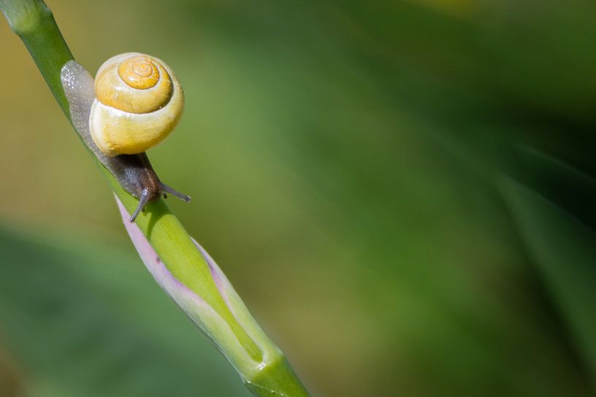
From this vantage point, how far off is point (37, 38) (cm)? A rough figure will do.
It's 15 centimeters away.
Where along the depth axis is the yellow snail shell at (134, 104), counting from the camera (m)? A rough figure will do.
I'd say 0.18 meters.
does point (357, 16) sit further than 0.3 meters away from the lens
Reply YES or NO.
NO
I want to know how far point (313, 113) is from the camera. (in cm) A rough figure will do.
I'd say 19 centimeters.
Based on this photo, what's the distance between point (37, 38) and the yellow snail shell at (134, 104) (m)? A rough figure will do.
My estimate is 0.03 meters.
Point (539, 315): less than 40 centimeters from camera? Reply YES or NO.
YES
